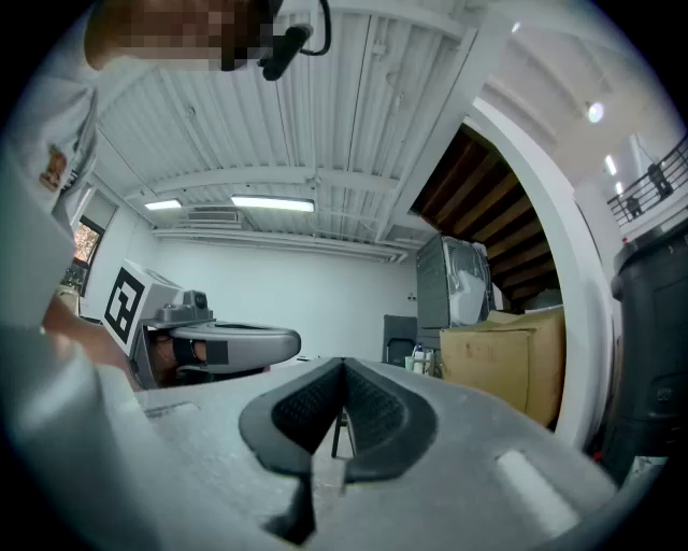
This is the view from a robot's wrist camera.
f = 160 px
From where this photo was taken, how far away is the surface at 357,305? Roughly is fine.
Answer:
I'd estimate 304 centimetres.
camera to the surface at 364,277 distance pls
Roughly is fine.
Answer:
Close to 326 centimetres.
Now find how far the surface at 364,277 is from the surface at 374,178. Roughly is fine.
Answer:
Looks like 189 centimetres.
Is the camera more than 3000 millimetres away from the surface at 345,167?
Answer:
Nope.
